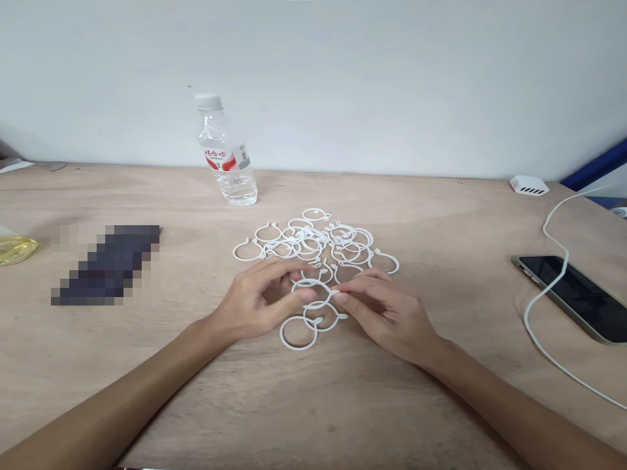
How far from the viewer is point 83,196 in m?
0.41

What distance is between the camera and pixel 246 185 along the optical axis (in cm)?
38.4

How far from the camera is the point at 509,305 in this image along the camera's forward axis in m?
0.29

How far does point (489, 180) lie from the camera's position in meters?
0.56

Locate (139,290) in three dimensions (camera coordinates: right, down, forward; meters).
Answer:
(-0.239, 0.100, 0.263)

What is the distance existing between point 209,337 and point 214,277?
0.11 m

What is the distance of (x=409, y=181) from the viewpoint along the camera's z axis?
53.7cm

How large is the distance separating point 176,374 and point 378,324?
0.19m

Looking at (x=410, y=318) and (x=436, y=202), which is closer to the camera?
(x=410, y=318)

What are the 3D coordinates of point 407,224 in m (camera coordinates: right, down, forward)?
(0.178, -0.028, 0.401)

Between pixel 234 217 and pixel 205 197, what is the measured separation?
119 mm

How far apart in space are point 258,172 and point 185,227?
26.9cm

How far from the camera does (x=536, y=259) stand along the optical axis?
0.36 m

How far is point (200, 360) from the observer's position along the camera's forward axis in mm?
183

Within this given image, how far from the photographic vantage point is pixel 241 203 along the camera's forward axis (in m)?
0.42

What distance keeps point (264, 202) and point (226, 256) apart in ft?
0.60

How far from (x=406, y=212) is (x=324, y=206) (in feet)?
0.55

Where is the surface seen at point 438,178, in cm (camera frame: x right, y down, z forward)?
(33.2, -20.1, 56.1)

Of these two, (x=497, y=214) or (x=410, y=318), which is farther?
(x=497, y=214)

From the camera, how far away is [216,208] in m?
0.40
